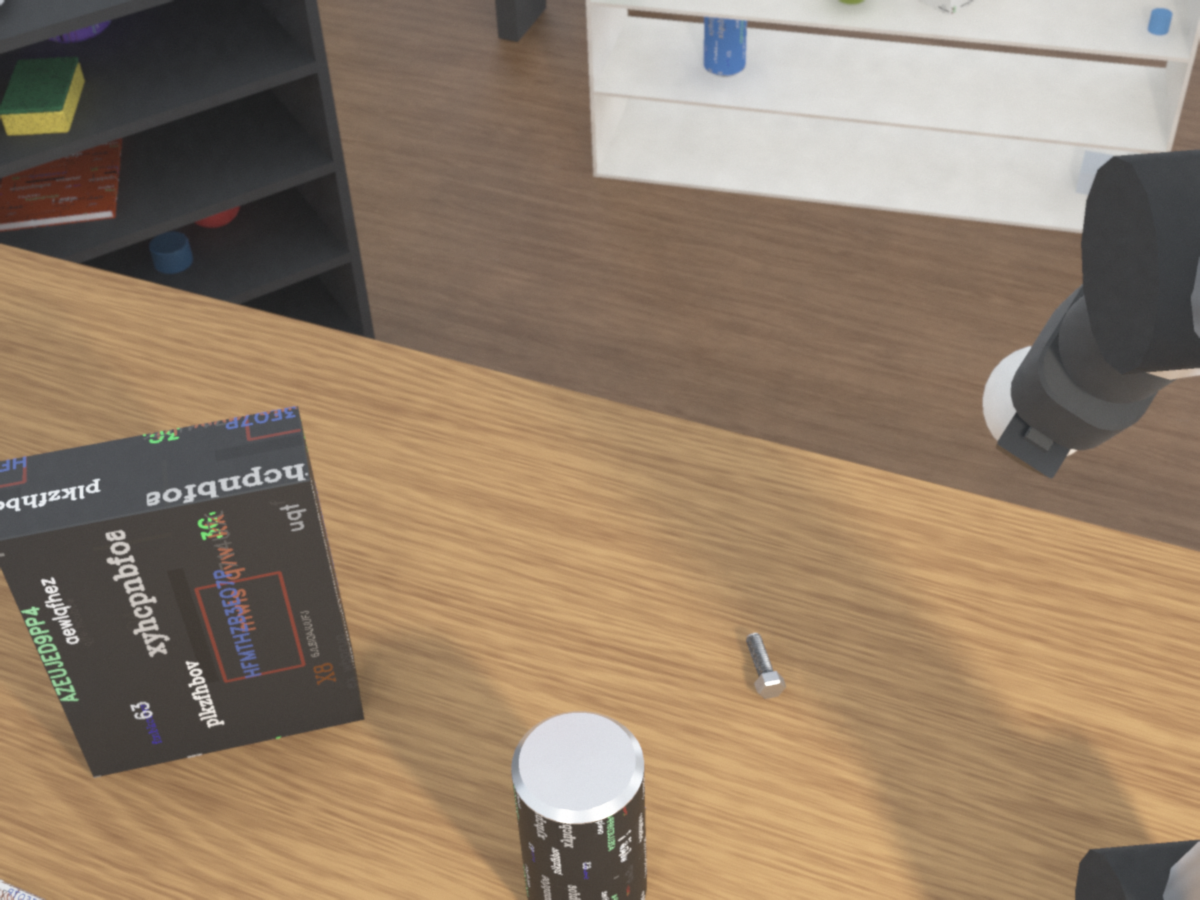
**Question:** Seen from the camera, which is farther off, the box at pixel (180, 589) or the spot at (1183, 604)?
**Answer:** The spot at (1183, 604)

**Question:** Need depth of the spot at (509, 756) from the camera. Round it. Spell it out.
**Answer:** Ninety-six centimetres

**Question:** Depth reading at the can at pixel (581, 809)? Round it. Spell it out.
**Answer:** Seventy-nine centimetres

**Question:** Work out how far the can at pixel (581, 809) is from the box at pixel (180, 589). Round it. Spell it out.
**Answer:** Twenty-five centimetres

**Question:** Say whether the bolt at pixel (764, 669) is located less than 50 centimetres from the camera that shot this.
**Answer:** Nope

